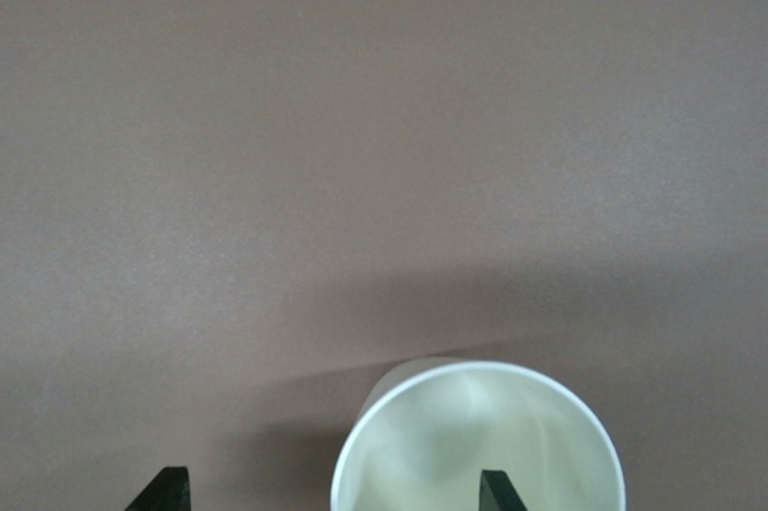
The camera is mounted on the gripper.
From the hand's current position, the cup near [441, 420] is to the right.
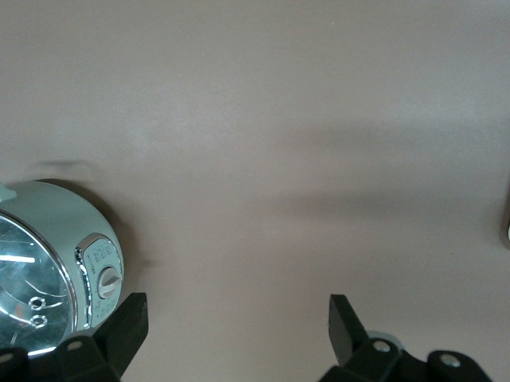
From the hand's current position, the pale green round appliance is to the left.
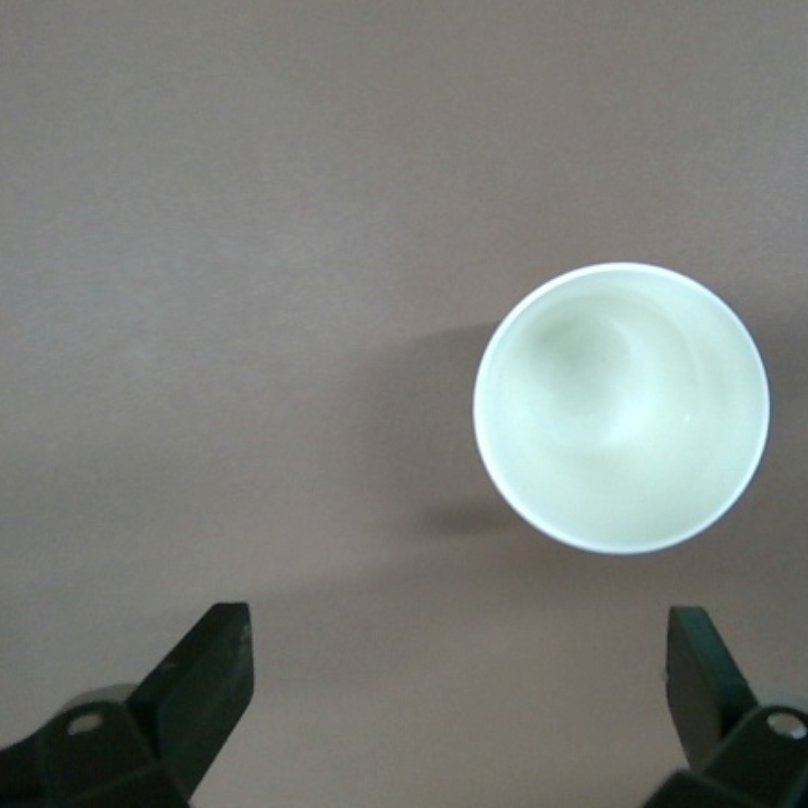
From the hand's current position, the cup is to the right.
